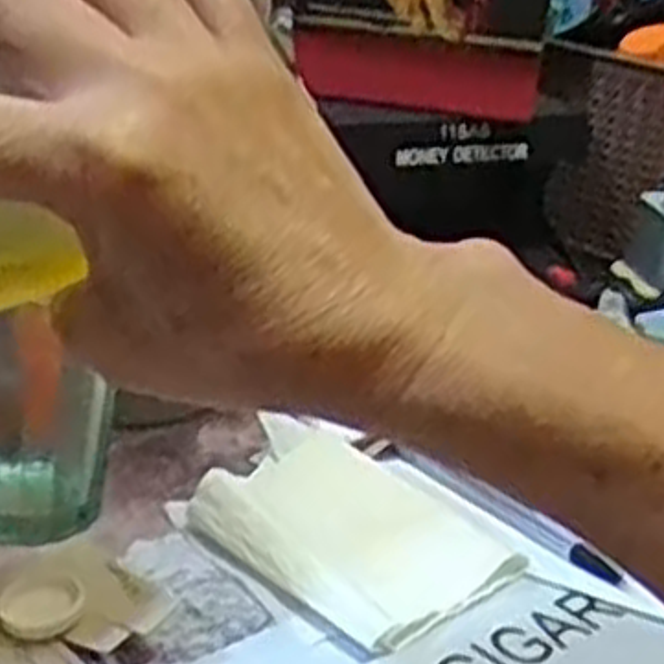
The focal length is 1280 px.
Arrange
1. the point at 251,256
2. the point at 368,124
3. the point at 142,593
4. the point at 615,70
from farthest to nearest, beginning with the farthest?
the point at 615,70, the point at 368,124, the point at 142,593, the point at 251,256

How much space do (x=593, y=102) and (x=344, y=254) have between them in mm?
567

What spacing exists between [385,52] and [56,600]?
0.36 meters

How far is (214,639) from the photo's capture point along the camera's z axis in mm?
432

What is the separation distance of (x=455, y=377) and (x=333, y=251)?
0.04 meters

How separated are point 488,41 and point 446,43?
22 millimetres

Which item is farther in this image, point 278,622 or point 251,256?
point 278,622

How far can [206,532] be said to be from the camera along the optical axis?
484 mm

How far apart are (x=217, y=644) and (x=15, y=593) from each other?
71mm

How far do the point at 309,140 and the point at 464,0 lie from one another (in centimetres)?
39.3

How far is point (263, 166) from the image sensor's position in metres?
0.28

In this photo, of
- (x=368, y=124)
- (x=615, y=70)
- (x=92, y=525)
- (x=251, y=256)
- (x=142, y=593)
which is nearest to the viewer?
(x=251, y=256)

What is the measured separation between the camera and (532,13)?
0.66m

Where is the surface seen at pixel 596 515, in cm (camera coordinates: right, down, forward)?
(5.8, 4.1, 28.6)

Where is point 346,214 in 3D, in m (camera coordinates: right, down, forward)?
(0.003, -0.027, 0.296)

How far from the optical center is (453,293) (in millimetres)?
288

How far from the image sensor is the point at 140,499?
51.3 cm

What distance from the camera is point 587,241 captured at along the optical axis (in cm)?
83.7

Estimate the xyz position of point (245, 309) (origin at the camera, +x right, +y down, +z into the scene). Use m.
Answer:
(-0.019, -0.005, 0.274)

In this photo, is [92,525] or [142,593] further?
[92,525]

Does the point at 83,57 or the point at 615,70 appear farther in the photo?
the point at 615,70

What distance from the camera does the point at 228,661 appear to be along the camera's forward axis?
16.62 inches

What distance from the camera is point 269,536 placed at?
1.520 ft
